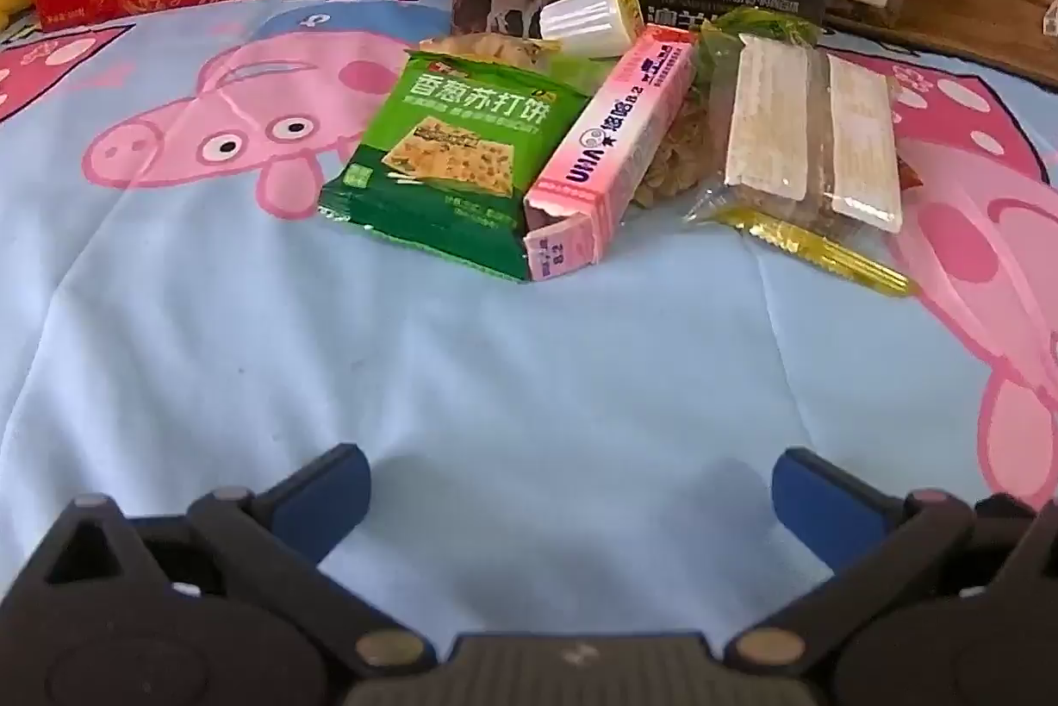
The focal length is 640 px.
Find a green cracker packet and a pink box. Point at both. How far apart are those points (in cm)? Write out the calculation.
Green cracker packet: pixel (439, 162), depth: about 19.3 cm
Pink box: pixel (616, 145), depth: about 20.5 cm
Gap across the image: about 5.6 cm
Depth gap = 20.5 - 19.3 = 1.2 cm
Straight-line distance = sqrt(gap across the image^2 + depth gap^2) = sqrt(5.6^2 + 1.2^2) = 5.7 cm
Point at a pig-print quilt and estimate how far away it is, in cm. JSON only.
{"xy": [478, 369], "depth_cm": 17.0}
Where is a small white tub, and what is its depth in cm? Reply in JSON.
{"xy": [590, 15], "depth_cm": 27.7}
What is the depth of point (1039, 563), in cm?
6.1
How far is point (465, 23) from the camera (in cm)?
31.1
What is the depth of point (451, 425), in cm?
15.8
